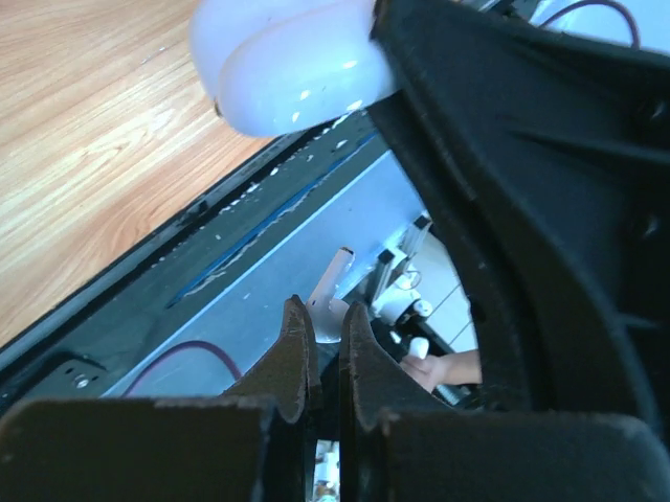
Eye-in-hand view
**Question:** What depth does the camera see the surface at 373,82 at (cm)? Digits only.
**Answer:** 10.2

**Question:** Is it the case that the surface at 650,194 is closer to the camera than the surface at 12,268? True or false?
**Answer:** true

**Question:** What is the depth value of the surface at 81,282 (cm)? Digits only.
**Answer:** 28.6

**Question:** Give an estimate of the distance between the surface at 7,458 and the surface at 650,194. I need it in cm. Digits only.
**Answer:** 12.8

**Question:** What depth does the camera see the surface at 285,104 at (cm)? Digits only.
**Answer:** 9.9

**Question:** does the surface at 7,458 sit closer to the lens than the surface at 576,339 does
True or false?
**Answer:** true

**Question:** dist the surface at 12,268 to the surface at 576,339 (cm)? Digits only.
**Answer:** 26.2

